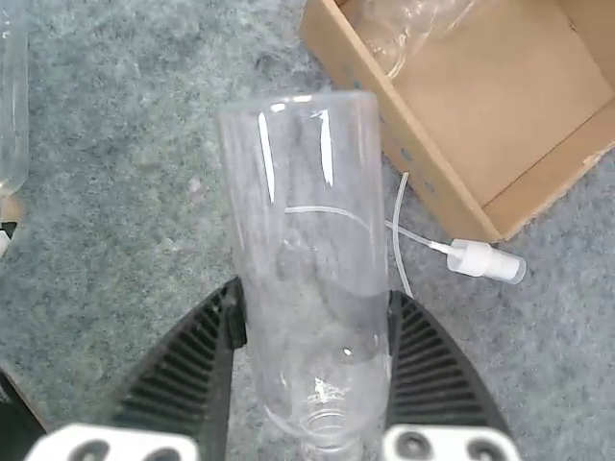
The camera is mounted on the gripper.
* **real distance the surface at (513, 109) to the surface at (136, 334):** 27 centimeters
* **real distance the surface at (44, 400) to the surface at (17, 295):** 6 centimeters
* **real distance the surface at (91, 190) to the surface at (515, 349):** 28 centimeters
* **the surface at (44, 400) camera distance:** 24 centimeters
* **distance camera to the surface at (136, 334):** 25 centimeters
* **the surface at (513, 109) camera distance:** 29 centimeters
